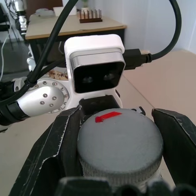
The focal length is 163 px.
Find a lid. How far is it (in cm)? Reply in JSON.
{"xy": [119, 143], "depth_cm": 7.9}
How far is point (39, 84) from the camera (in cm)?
20.6
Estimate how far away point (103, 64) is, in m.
0.118
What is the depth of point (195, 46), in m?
0.754
